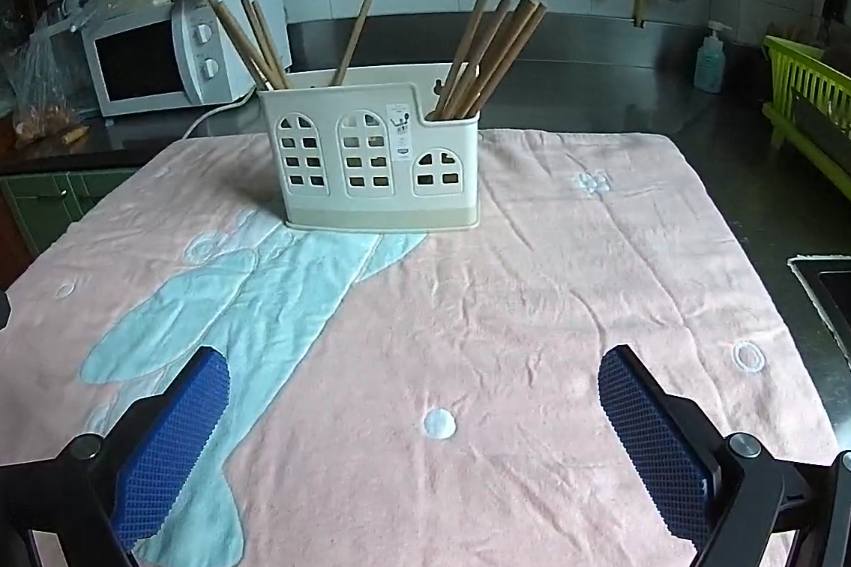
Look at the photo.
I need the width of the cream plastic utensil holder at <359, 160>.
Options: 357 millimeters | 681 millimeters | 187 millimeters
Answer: 187 millimeters
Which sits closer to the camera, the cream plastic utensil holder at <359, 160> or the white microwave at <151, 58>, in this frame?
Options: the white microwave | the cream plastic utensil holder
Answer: the cream plastic utensil holder
